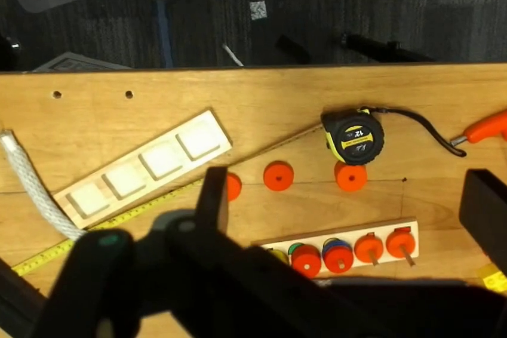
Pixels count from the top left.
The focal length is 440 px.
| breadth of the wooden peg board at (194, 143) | 6 centimeters |
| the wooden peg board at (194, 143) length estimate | 22 centimeters |
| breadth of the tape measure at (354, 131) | 6 centimeters |
